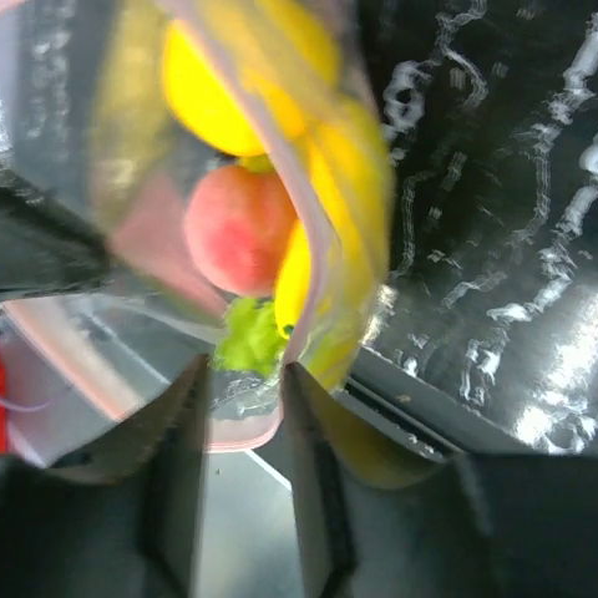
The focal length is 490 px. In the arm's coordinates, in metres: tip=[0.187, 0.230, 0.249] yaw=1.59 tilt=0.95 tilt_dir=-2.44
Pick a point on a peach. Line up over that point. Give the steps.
Peach: pixel (239, 217)
Spot straight below the gripper: (482, 280)
Error right in the image ≈ -0.069 m
Error up in the image ≈ 0.043 m
Image right, in the arm's axes = (cos(yaw), sin(yaw)) = (cos(1.59), sin(1.59)) = (-0.019, 1.000)
Image up, in the arm's axes = (-sin(yaw), cos(yaw)) = (-1.000, -0.019)
Move = error right × image right + error up × image up = -0.069 × (-0.019, 1.000) + 0.043 × (-1.000, -0.019) = (-0.042, -0.070) m
Goal = tip + move = (0.187, 0.230) + (-0.042, -0.070) = (0.145, 0.160) m
Length of the move = √((-0.042)² + (-0.070)²) = 0.082 m
Lined up already (within 0.02 m)? 0.082 ≥ 0.02, so no
